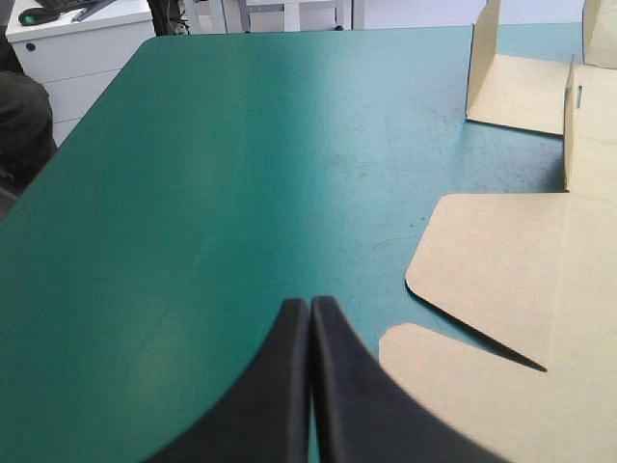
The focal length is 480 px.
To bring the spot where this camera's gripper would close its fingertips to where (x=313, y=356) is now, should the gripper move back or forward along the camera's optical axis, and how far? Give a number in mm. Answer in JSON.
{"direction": "back", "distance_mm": 24}

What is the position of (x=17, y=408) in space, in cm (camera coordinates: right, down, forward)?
(-17.5, 12.3, 29.4)

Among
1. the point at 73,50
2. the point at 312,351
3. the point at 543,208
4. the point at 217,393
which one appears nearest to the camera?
the point at 312,351

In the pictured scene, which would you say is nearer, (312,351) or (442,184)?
(312,351)

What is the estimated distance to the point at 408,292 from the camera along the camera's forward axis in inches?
13.70

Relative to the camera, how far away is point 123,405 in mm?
292

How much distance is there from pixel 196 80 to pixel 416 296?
0.423 metres

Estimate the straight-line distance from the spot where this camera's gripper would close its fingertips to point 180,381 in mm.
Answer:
213

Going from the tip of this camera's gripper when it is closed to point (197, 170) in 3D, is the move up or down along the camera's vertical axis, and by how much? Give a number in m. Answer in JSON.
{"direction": "up", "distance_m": 0.069}

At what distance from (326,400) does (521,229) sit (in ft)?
1.177

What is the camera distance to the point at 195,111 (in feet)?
1.839

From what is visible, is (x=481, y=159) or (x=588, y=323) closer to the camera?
(x=588, y=323)

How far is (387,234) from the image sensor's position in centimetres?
39.2

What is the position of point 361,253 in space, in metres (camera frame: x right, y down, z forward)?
(0.045, 0.036, 0.378)

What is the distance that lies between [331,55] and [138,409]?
0.518 metres

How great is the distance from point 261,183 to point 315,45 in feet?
1.056

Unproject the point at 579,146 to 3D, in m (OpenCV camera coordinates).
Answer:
(0.271, -0.061, 0.474)

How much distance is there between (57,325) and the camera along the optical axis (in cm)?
33.8

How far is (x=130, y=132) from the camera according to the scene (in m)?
0.530

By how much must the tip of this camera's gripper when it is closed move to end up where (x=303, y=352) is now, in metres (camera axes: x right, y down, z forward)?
(-0.002, -0.004, -0.030)

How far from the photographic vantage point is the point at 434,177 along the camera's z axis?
447 millimetres

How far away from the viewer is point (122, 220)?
1.378 feet

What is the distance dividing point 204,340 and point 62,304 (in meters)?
0.115

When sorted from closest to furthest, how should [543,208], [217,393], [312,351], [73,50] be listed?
1. [312,351]
2. [217,393]
3. [543,208]
4. [73,50]

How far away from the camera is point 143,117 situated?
0.554m

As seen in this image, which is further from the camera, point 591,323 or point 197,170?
point 197,170

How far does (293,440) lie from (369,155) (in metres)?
0.428
